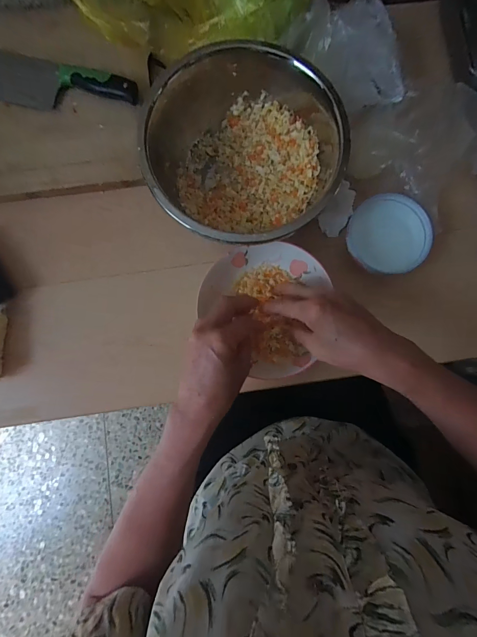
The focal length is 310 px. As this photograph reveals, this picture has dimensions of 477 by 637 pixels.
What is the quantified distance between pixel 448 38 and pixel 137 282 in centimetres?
62.8

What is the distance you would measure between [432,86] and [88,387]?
660 millimetres

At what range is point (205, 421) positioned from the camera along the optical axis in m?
0.312

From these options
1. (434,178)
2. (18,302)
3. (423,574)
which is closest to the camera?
(423,574)

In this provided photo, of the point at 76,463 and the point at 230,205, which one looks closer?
the point at 230,205

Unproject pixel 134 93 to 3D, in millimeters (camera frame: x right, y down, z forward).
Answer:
(-149, -322, 444)

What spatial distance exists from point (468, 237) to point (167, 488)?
53.4 cm

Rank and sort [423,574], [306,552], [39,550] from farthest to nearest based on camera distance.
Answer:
[39,550]
[306,552]
[423,574]

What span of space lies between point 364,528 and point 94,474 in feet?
3.350

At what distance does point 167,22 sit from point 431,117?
384 millimetres

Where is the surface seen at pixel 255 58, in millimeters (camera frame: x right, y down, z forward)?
(22, -346, 412)

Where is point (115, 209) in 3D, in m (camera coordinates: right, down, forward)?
(-0.195, -0.172, 0.490)

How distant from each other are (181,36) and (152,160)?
0.732 ft

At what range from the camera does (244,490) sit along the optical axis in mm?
309

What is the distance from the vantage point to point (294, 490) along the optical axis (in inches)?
12.35

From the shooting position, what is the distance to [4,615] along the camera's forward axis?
3.111 feet

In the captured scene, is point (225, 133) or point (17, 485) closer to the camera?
point (225, 133)

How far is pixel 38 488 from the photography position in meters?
1.005

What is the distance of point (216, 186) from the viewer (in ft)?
1.523

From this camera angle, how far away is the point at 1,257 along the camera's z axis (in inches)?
17.78

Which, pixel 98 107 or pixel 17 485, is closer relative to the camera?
pixel 98 107

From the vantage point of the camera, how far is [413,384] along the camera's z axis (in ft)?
0.943

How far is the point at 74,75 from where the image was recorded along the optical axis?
1.451ft
